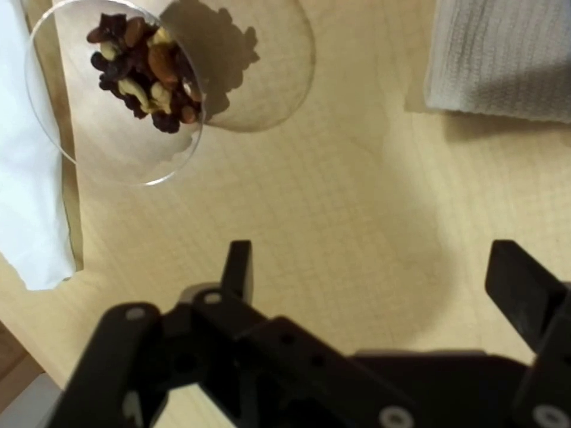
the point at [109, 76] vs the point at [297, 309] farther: point at [297, 309]
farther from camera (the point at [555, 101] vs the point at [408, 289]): point at [408, 289]
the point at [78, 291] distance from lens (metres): 0.364
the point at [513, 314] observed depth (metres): 0.142
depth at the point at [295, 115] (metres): 0.268
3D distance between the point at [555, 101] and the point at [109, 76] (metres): 0.237
